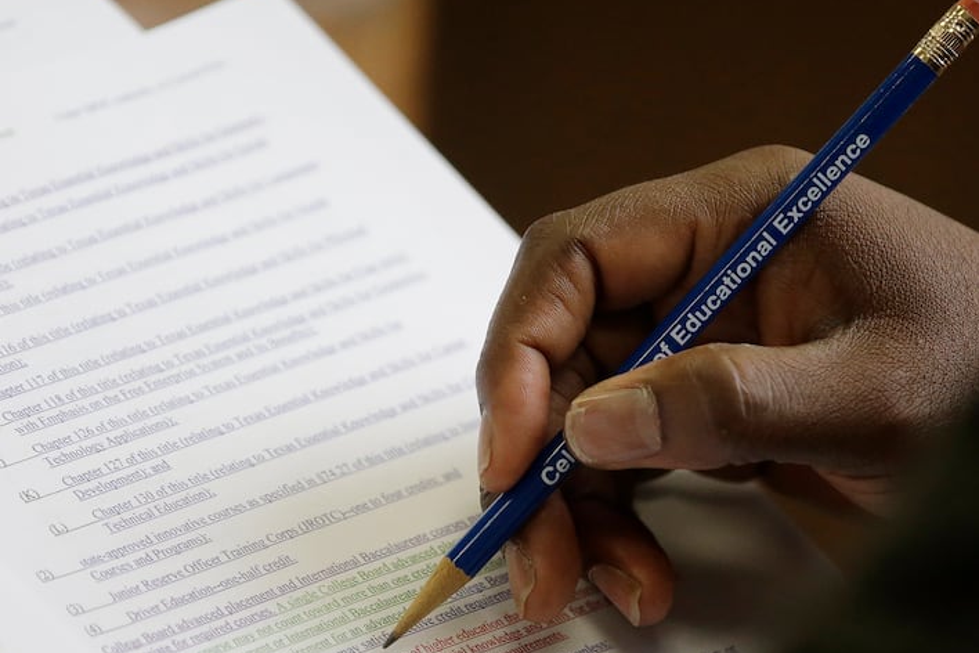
true width of the metal ferrule: 7 millimeters.
the metal ferrule max extent: 13 millimeters.
